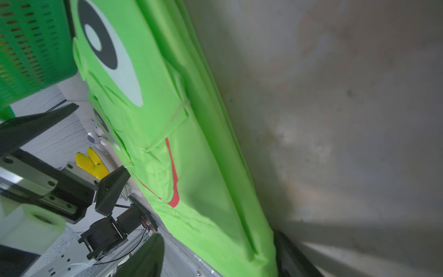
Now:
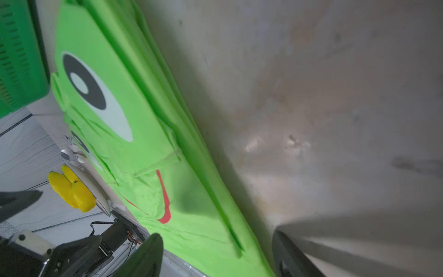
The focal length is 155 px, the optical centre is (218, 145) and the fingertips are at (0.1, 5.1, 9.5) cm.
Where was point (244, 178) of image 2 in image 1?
[272, 157]
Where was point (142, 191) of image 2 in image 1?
[153, 168]
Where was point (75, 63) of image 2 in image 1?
[88, 9]
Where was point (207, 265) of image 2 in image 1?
[217, 259]
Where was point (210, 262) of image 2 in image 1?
[219, 256]
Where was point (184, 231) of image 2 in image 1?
[192, 218]
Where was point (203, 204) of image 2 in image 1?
[214, 184]
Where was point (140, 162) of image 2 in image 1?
[150, 132]
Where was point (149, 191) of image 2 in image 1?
[160, 167]
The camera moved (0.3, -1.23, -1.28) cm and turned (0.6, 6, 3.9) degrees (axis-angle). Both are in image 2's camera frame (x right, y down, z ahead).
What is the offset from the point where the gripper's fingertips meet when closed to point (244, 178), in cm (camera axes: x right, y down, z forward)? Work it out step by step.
Match in image 1: (272, 157)
Lens distortion: small
Without the rotation = (272, 157) rotated by (-0.6, -6, -3.9) degrees = (255, 155)
Parallax in y = 155 - 178 = -23 px
Pixels from centre = 155 - 145 = 10 px
Depth = (focal length × move down - pixels from centre × move ahead) / parallax = (155 × (-1.23) - 10 × (-1.28)) / (-23) = (-190.65 - (-12.8)) / (-23) = -177.85 / (-23) = 7.7 cm
Right of the camera = (x - centre x) × depth / focal length = (244 - 218) × 7.7 / 155 = 1.3 cm
Down from the camera = (y - centre y) × depth / focal length = (178 - 145) × 7.7 / 155 = 1.6 cm
Offset = (right, down, depth) - fingertips = (1.3, 1.6, 7.7) - (0.1, 5.1, 9.5) = (1.2, -3.5, -1.8) cm
If I closed now, would that point be between the fingertips? no
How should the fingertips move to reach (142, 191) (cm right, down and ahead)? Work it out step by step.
Match in image 1: (153, 168)
Lens distortion: small, but non-square pixels can throw off triangulation
Estimated depth ≈ 14.0 cm
Right of the camera ≈ -6.9 cm
Down from the camera ≈ 3.8 cm
Offset = (right, down, depth) - fingertips = (-6.9, 3.8, 14.0) - (0.1, 5.1, 9.5) = (-7.0, -1.3, 4.5) cm
If I closed now, would that point be between the fingertips? no
